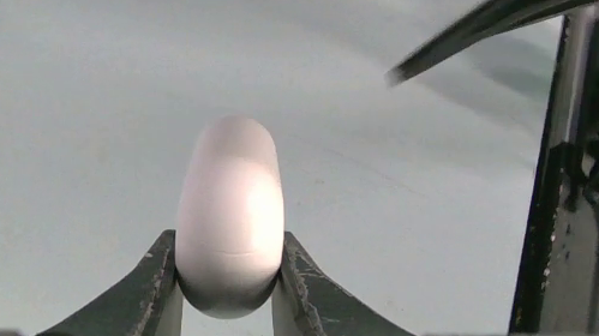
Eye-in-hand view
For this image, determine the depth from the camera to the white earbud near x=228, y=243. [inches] Somewhere near 4.2 inches.
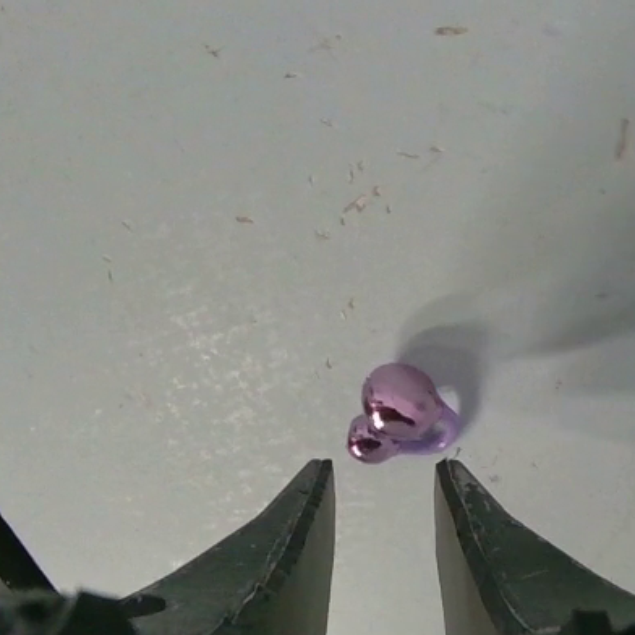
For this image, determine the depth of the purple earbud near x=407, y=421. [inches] Somewhere near 6.4 inches.
